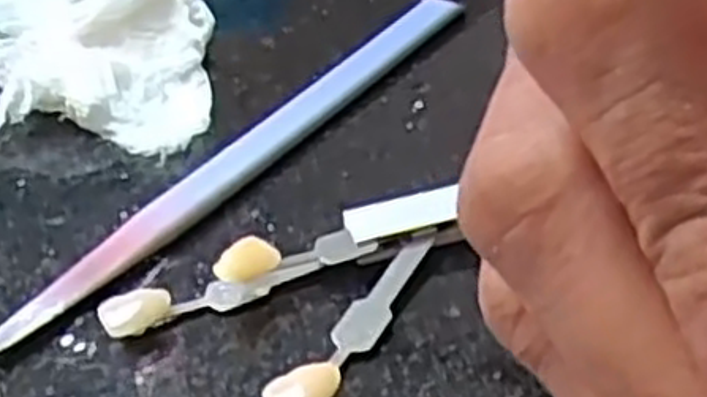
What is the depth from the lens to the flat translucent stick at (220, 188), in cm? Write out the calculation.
Edges: (0, 353), (454, 1)
Physical size parallel to the image plane ~ 11.8 cm
Apparent size = sqrt((454 - 0)**2 + (353 - 1)**2) = 574 px
Focal length ~ 1060 px
Distance from the camera = focal length * physical size / apparent size = 1060 * 11.8 / 574 = 21.8 cm
